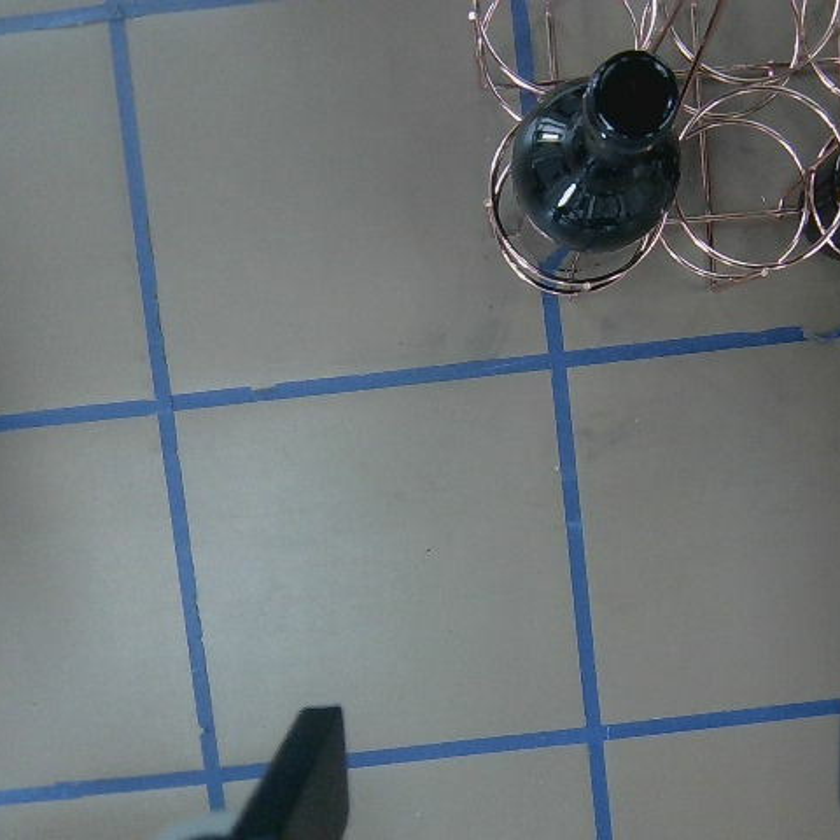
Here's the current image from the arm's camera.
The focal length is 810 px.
1. Relative to the gripper's current aim, how far over and up or down is the basket @ [732, 175]? (in centimetres) Round it.
11 to the right and 17 up
2. How far must the end effector move forward until its tips are level with the basket @ [732, 175]? (in centimetres) Round it. Digits only.
36
